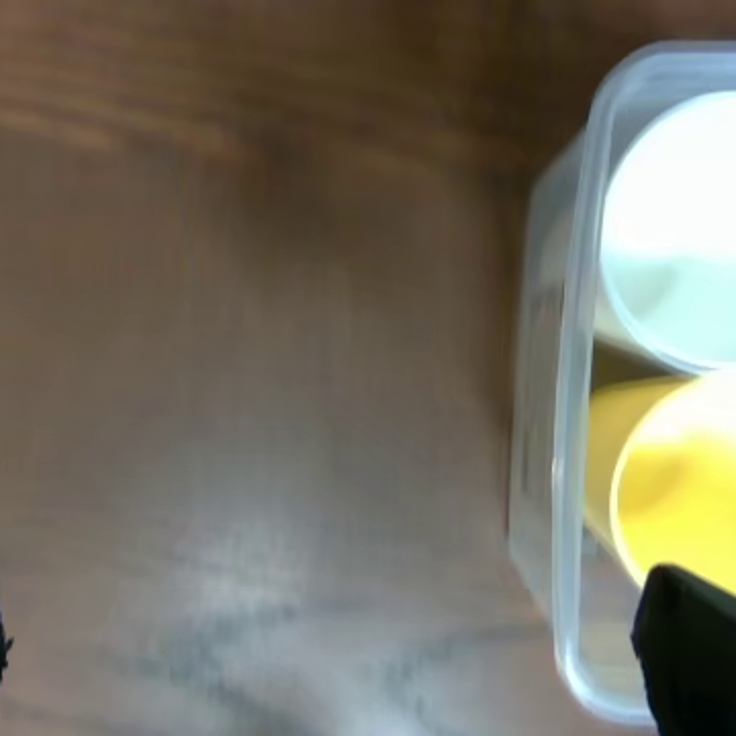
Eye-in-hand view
| distance from fingertips to the white cup (millimeters) | 173 |
